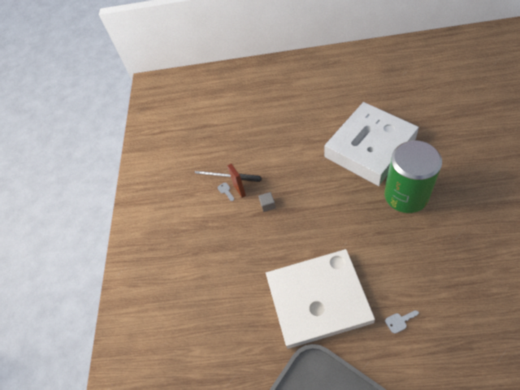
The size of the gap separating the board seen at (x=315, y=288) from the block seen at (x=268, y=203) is 0.119 metres.
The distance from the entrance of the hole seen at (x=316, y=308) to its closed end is 0.014 metres.
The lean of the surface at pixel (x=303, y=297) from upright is 90°.
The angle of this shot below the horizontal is 57°.
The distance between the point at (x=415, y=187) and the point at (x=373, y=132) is 0.168 metres.
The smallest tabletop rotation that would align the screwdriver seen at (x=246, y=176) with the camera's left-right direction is 12°.
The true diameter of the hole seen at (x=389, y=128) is 0.021 metres.
